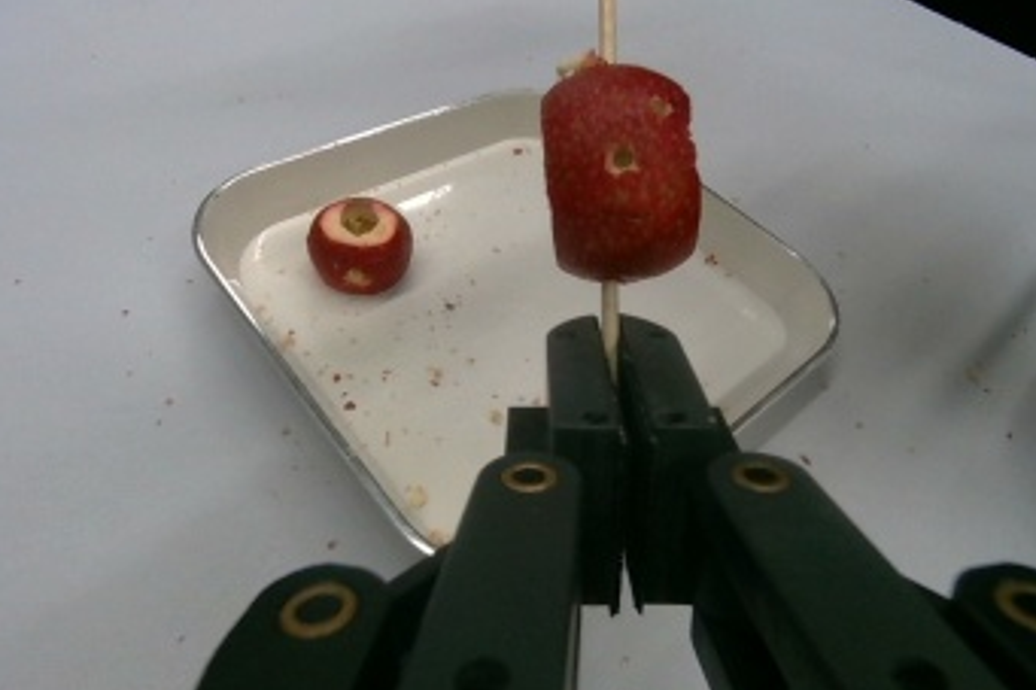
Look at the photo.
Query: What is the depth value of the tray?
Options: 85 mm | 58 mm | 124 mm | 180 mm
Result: 180 mm
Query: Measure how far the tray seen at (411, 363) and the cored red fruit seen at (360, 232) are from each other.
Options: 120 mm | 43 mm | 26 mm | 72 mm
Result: 43 mm
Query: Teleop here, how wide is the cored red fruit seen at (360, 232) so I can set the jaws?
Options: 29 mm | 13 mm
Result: 29 mm
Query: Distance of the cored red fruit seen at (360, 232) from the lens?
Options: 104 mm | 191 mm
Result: 191 mm
